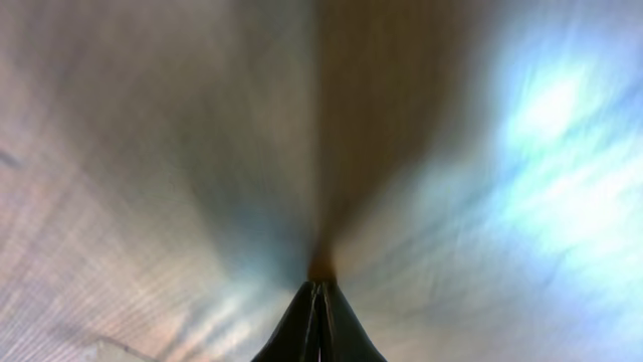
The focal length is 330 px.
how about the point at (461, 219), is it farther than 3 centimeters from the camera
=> yep
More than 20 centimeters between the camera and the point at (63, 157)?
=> nope
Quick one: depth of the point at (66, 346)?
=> about 16.2 centimeters
